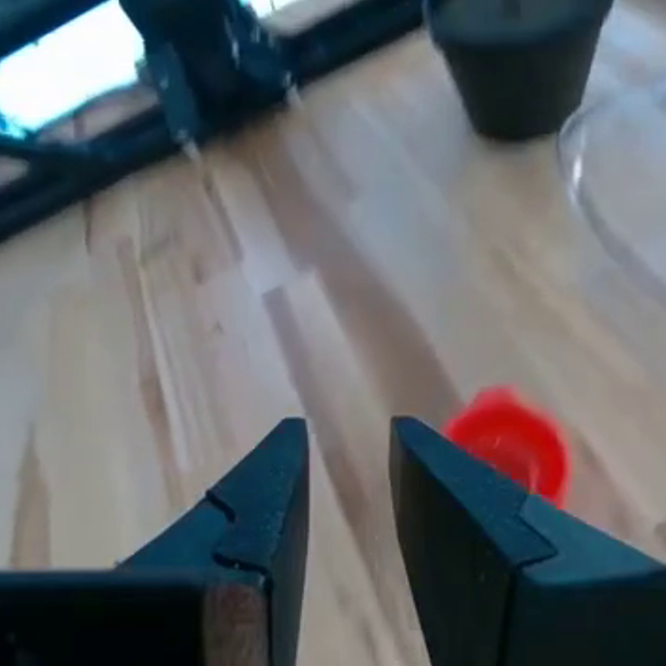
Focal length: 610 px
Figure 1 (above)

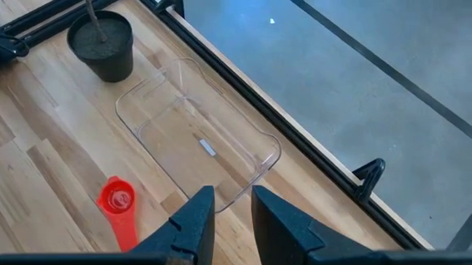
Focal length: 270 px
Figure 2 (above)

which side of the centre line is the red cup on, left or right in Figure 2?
left
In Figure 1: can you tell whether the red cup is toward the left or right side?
right
